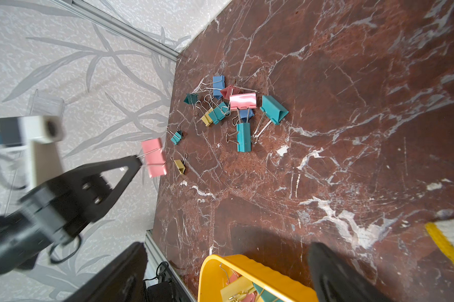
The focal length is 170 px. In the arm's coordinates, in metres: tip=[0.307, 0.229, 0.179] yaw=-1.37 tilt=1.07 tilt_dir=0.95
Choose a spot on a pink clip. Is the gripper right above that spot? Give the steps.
Pink clip: at (244, 101)
Going straight down, the gripper lands at: (341, 221)
Gap right in the picture ~ -0.125 m
Gap up in the picture ~ 0.188 m
Picture right, in the arm's axes = (cos(yaw), sin(yaw)) = (cos(-1.37), sin(-1.37)) = (0.199, -0.980)
Picture up, in the arm's axes = (-sin(yaw), cos(yaw)) = (0.980, 0.199)
Move = gap right * picture right + gap up * picture up = -0.125 * (0.199, -0.980) + 0.188 * (0.980, 0.199) = (0.159, 0.160) m
Target = tip + move = (0.307, 0.229) + (0.159, 0.160) = (0.466, 0.389) m
Distance to move = sqrt(0.159**2 + 0.160**2) = 0.226 m
Lined up (within 0.02 m)? 0.226 >= 0.02, so no
